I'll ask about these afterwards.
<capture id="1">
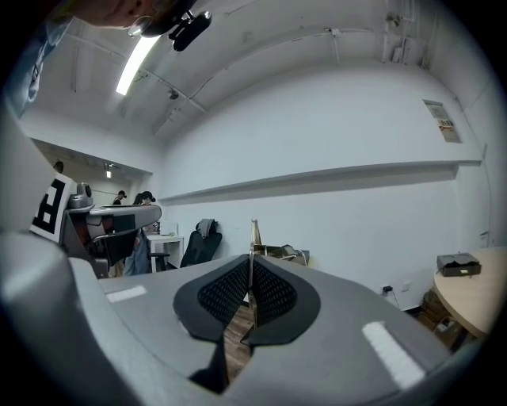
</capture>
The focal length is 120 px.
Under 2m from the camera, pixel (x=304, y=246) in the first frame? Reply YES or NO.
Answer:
YES
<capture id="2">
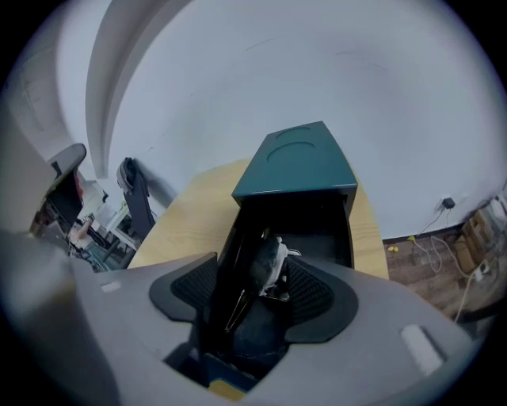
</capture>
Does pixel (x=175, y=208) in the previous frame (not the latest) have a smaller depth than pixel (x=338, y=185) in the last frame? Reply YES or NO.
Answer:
NO
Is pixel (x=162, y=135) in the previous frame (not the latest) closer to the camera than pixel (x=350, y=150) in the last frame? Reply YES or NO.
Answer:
NO
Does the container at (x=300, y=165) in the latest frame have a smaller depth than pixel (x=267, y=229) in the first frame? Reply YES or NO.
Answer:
YES
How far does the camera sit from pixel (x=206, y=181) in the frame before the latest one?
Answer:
roughly 1.62m
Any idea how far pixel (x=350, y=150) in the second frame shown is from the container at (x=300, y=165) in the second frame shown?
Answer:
roughly 0.30m
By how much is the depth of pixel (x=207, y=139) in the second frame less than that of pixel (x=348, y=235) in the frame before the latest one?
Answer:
0.46m
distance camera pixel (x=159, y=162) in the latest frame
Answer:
roughly 0.61m
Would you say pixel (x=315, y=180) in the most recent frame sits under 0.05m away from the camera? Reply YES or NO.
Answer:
NO
